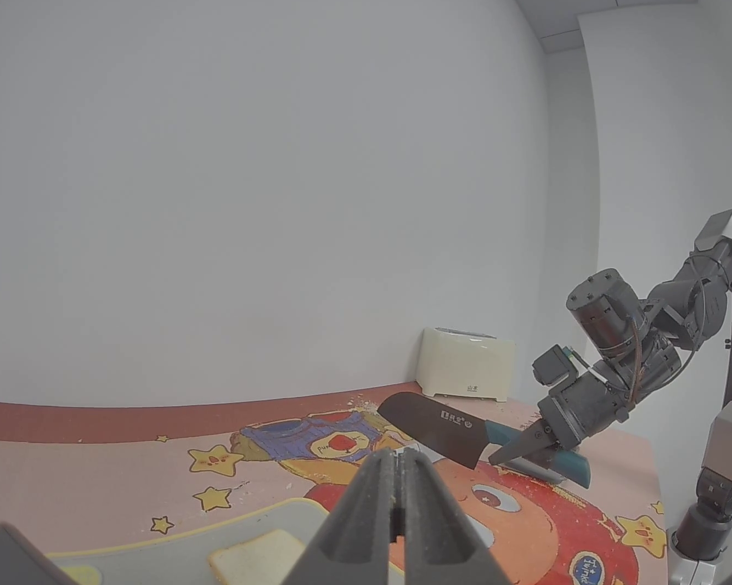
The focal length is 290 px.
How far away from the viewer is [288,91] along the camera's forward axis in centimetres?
47.5

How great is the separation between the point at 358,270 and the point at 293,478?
42.3 centimetres

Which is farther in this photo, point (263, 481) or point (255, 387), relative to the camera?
point (255, 387)

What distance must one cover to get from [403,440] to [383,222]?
0.46 m

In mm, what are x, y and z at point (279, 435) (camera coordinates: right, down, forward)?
(-126, 201, 374)

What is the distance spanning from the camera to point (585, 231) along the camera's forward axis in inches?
48.62

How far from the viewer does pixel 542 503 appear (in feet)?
0.84

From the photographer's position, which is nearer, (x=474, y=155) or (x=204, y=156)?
(x=204, y=156)

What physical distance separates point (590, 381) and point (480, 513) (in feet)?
0.61

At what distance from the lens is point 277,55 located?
17.65 inches

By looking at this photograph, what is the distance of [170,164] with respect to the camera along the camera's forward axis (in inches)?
14.57

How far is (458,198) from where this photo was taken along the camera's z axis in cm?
82.4

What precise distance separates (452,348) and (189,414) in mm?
552

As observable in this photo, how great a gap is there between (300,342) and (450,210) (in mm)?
569

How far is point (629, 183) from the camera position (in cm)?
98.8

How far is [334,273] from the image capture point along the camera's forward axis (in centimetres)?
57.5

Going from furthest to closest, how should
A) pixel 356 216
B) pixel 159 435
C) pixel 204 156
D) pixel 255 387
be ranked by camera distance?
pixel 356 216
pixel 255 387
pixel 204 156
pixel 159 435

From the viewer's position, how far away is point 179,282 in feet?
1.29

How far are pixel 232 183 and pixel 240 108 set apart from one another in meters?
0.14

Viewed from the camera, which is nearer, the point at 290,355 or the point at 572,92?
the point at 290,355

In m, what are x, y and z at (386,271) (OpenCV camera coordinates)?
(0.046, -0.050, 0.664)

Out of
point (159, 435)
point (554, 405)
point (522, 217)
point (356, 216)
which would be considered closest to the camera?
point (554, 405)

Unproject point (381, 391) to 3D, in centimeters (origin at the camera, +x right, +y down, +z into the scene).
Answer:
(3.5, 22.9, 64.1)
